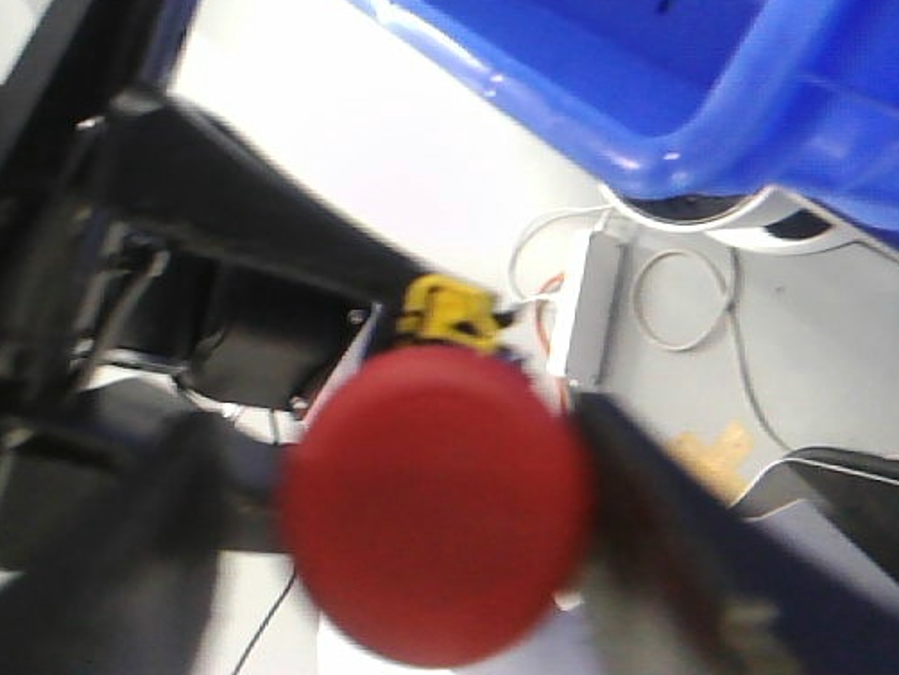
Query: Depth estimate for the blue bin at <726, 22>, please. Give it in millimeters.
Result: 384
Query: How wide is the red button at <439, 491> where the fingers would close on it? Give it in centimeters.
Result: 3.4
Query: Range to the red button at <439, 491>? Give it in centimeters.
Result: 10.1
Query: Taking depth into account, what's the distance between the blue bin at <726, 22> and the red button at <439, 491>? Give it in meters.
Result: 0.338
